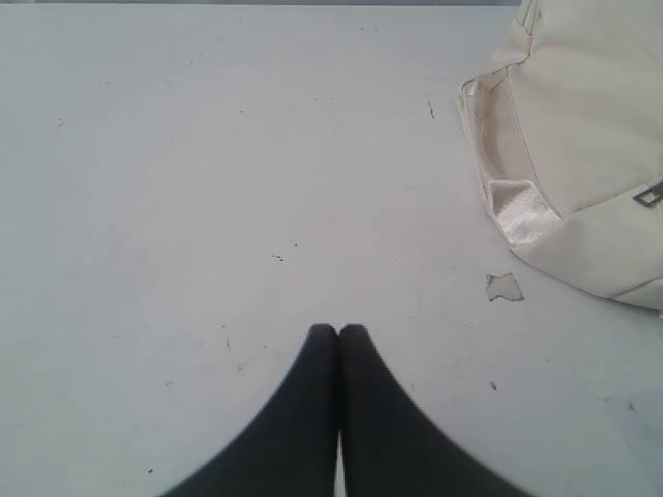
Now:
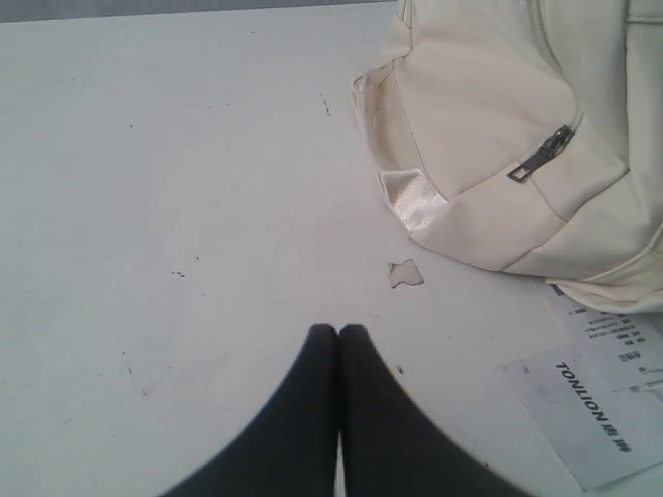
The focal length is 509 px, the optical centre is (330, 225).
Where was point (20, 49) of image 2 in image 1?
[146, 30]
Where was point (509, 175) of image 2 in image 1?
[635, 198]
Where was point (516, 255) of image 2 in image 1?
[634, 284]
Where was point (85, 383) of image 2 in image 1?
[187, 350]
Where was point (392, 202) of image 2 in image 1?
[495, 212]
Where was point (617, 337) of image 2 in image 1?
out of view
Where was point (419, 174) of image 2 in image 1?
[530, 186]
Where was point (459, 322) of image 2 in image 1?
[559, 346]
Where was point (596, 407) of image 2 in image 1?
out of view
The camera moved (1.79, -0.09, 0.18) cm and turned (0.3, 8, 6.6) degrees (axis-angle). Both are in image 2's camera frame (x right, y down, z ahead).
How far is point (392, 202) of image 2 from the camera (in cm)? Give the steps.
Match in image 1: (495, 212)
Lens distortion: small
Corrected for the turn = (495, 212) rotated by (-0.3, -8, -6.6) degrees = (417, 201)
Shift in x = 417 - 392 = 25 px
Pixels from centre = 417 - 330 = 87 px
Depth = (focal length × move right - pixels from centre × move ahead) / shift = (509 × 1.79 - 87 × 0.18) / 25 = (911.11 - 15.66) / 25 = 895.45 / 25 = 35.8 cm
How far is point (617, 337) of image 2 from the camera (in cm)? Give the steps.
Match in image 1: out of view, so can't triangulate
Depth ≈ 29.0 cm
